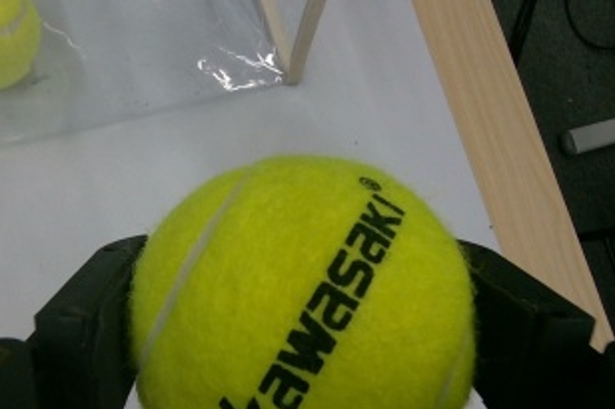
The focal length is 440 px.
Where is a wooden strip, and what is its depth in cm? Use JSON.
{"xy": [466, 40], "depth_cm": 35.9}
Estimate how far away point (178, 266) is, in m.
0.071
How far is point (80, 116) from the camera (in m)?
0.260
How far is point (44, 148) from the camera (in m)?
0.253
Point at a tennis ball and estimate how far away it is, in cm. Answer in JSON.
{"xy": [304, 352], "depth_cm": 6.3}
